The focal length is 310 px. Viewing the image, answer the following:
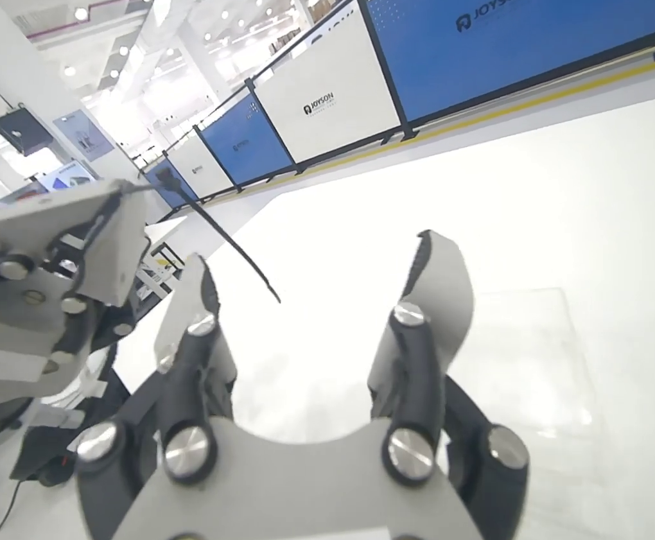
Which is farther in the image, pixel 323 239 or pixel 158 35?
pixel 158 35

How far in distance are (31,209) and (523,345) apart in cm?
29.3

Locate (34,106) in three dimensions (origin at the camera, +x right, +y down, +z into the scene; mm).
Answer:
(-3991, -2237, 3558)

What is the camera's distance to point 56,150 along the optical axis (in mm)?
3787

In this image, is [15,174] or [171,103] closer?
[15,174]

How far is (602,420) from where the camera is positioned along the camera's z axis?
6.82 inches

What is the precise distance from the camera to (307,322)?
0.358m

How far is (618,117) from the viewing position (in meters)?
0.351

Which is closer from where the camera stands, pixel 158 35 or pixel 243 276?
pixel 243 276

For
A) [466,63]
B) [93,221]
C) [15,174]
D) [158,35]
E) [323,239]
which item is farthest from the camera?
[158,35]

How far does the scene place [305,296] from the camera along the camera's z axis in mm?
399

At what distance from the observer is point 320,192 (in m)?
0.643

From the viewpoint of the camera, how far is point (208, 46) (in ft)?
18.163

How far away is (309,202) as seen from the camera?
63.7cm

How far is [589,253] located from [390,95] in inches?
93.76

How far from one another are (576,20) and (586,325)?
2.244 m

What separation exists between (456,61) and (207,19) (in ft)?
19.837

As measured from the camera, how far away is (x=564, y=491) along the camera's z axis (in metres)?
0.159

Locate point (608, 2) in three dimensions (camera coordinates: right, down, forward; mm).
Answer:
(1418, -1355, 1465)

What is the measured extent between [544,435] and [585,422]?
0.88 inches

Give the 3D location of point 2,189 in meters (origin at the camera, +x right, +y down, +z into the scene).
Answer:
(-4.631, -1.159, 3.741)

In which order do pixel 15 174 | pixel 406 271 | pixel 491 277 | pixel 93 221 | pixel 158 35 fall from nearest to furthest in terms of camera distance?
pixel 93 221, pixel 491 277, pixel 406 271, pixel 15 174, pixel 158 35

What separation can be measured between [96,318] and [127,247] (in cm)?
4.3
